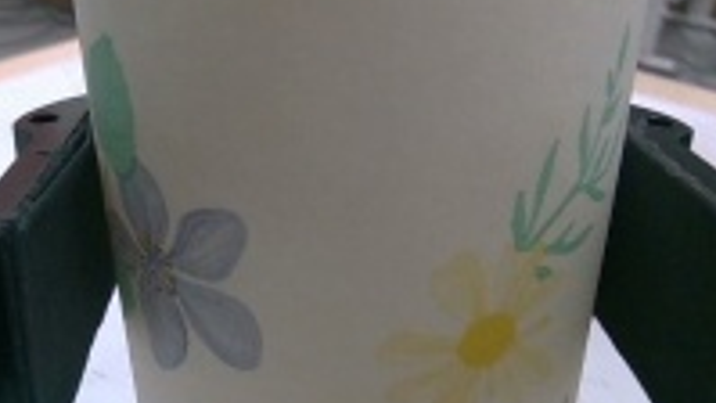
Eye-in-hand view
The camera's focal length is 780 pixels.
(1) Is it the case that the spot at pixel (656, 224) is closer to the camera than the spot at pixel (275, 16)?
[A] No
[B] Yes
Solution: [A] No
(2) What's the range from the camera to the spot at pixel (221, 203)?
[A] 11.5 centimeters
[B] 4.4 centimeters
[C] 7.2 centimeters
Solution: [C] 7.2 centimeters
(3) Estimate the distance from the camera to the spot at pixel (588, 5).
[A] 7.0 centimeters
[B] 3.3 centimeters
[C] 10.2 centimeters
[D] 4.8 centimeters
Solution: [A] 7.0 centimeters
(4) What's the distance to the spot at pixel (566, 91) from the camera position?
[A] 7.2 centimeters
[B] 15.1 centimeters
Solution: [A] 7.2 centimeters
